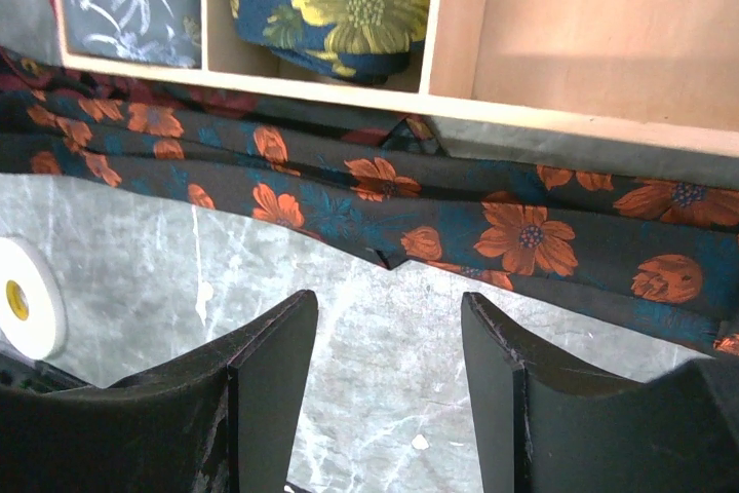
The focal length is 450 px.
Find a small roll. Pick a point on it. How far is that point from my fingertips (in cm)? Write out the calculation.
Where the fingertips would meet: at (388, 300), depth ≈ 14.9 cm
Small roll: at (24, 298), depth ≈ 43.1 cm
Forward = object depth − fingertip depth = 43.1 − 14.9 = 28.2 cm
Right of the fingertips ≈ -36.8 cm
Down from the fingertips ≈ 3.4 cm
Distance = √(forward² + right² + down²) = √(28.2² + (-36.8)² + 3.4²) = 46.5 cm
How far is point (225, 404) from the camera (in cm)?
7.6
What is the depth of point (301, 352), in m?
0.13
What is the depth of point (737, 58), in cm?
15.1
